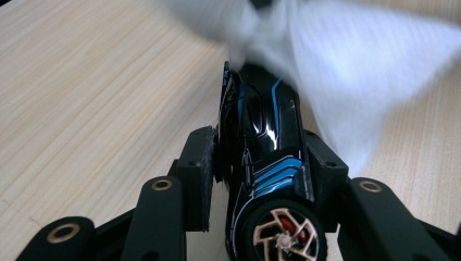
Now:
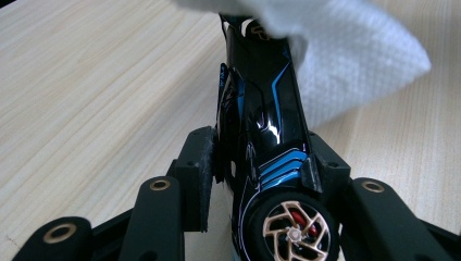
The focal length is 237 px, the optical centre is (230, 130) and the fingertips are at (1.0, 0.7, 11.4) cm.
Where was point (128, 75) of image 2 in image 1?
[136, 66]
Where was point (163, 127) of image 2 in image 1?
[165, 124]
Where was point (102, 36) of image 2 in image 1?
[109, 27]
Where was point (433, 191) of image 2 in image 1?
[428, 190]
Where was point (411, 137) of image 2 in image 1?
[409, 136]
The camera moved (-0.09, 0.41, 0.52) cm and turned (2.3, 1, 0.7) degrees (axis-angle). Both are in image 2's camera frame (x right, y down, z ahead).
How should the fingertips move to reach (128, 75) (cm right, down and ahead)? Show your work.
Match in image 1: (136, 66)
Lens distortion: small
With the camera's turn undone = (136, 66) rotated by (-2.3, -1, -0.7) degrees = (131, 77)
Disparity in x = 131 − 128 = 3 px, too small to triangulate
Depth by eye ≈ 19.9 cm
Right of the camera = (x − centre x) × depth / focal length = (128 − 230) × 19.9 / 237 = -8.6 cm
Down from the camera = (y − centre y) × depth / focal length = (75 − 130) × 19.9 / 237 = -4.6 cm
Offset = (right, down, depth) − fingertips = (-8.6, -4.6, 19.9) − (1.0, 0.7, 11.4) = (-9.6, -5.3, 8.5) cm
Between the fingers? no
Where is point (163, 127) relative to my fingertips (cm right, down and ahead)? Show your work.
Match in image 1: (165, 124)
Lens distortion: small
With the camera's turn undone = (165, 124) rotated by (-2.3, -1, -0.7) degrees = (161, 134)
Disparity in y = 134 − 127 = 7 px, too small to triangulate
Depth by eye ≈ 16.5 cm
Right of the camera = (x − centre x) × depth / focal length = (163 − 230) × 16.5 / 237 = -4.7 cm
Down from the camera = (y − centre y) × depth / focal length = (127 − 130) × 16.5 / 237 = -0.2 cm
Offset = (right, down, depth) − fingertips = (-4.7, -0.2, 16.5) − (1.0, 0.7, 11.4) = (-5.7, -0.9, 5.1) cm
Between the fingers? no
